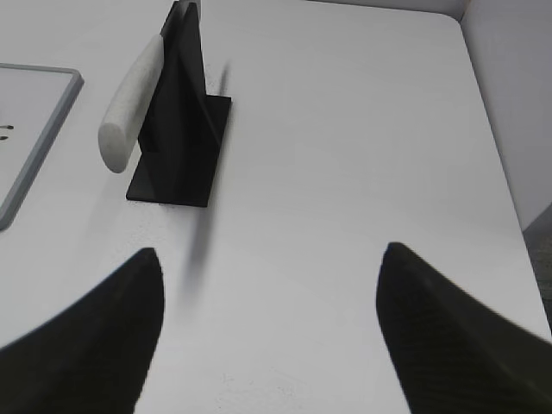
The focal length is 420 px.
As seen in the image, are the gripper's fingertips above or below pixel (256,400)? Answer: Above.
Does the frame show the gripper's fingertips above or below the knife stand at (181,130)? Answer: Below.
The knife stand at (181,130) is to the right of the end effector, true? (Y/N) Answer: N.
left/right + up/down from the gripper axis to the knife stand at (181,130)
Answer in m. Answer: Left by 0.080 metres and down by 0.038 metres.
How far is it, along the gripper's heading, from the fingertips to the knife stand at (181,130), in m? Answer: Approx. 0.284 metres.
